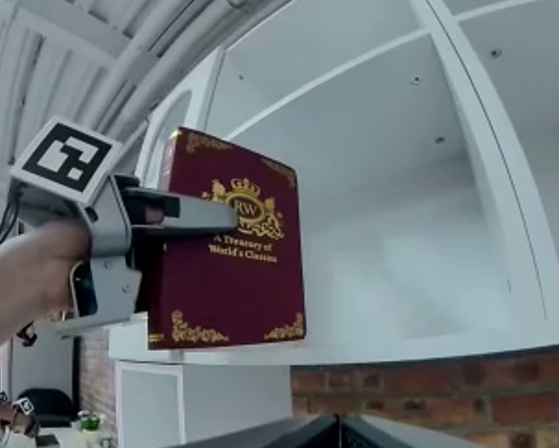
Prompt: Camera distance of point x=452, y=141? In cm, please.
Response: Roughly 38.8 cm from the viewpoint.

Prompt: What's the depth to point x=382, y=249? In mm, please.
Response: Roughly 457 mm.

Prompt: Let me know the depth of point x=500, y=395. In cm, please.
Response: Looks like 28.6 cm.

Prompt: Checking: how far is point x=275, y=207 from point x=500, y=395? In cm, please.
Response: roughly 43.9 cm

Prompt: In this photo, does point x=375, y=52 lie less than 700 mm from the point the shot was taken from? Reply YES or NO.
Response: YES

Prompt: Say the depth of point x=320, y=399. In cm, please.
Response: Roughly 50.0 cm from the viewpoint.

